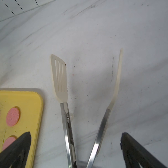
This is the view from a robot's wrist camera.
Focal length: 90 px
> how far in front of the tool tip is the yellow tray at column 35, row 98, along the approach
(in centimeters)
13.5 centimeters.
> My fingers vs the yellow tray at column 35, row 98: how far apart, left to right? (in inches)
Looks like 4.1 inches to the left.
